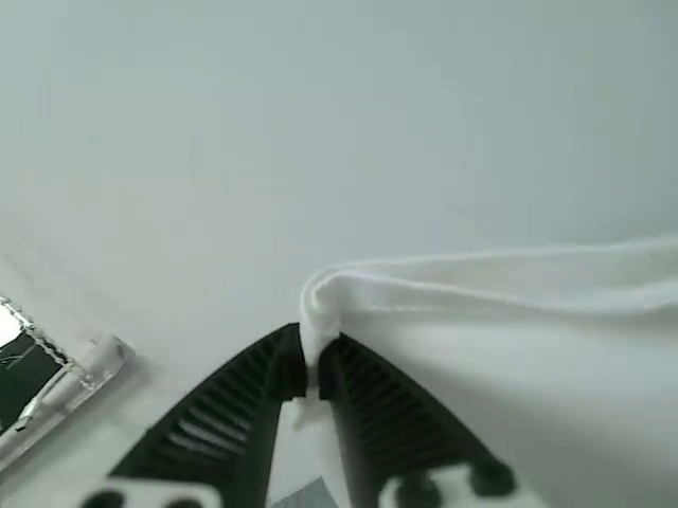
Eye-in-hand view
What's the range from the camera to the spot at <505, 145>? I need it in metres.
It's 0.395 metres away.
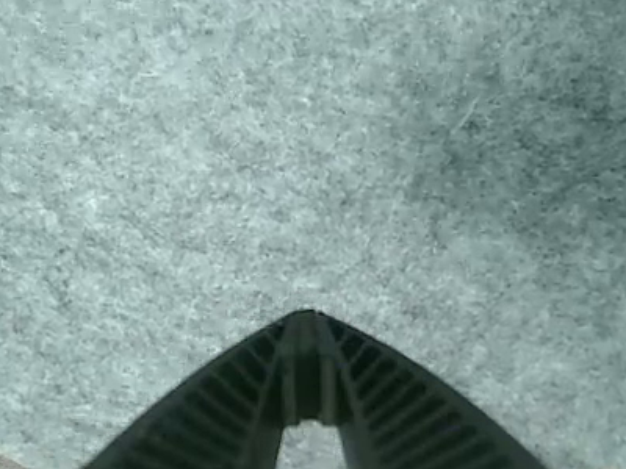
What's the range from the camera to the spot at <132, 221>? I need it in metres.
It's 0.178 metres away.
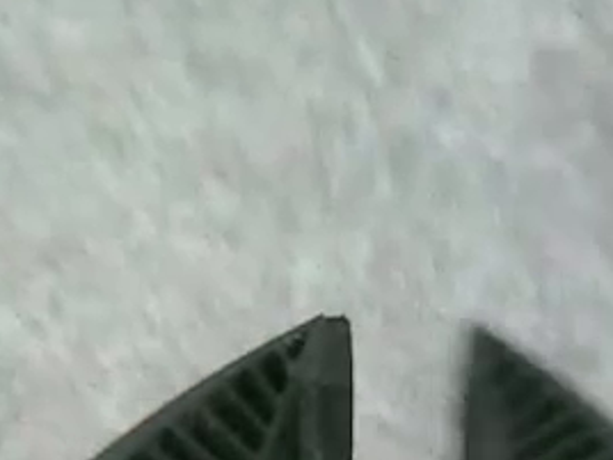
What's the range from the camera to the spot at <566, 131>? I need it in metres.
It's 0.221 metres away.
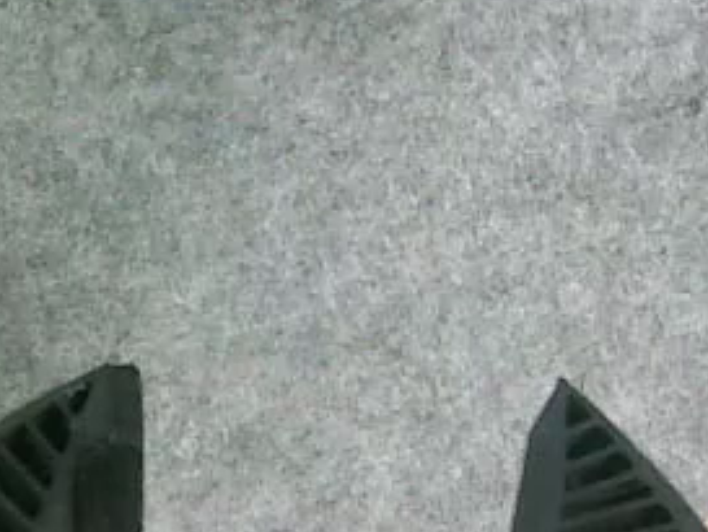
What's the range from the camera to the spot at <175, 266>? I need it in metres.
It's 0.254 metres away.
